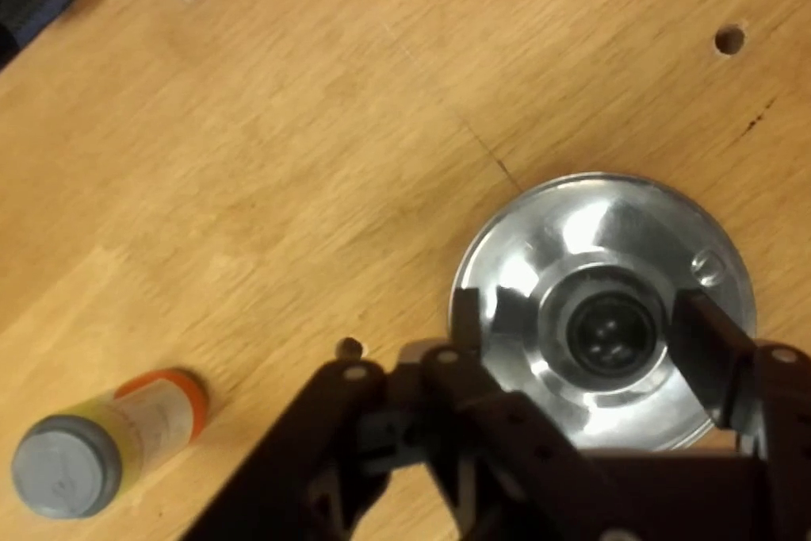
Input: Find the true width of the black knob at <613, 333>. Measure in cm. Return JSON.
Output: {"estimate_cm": 2.4}
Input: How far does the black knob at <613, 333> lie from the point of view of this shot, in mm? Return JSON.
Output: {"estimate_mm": 173}
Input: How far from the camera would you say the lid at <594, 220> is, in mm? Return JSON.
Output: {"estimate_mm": 179}
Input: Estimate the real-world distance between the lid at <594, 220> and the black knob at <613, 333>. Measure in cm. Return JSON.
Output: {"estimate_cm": 3.5}
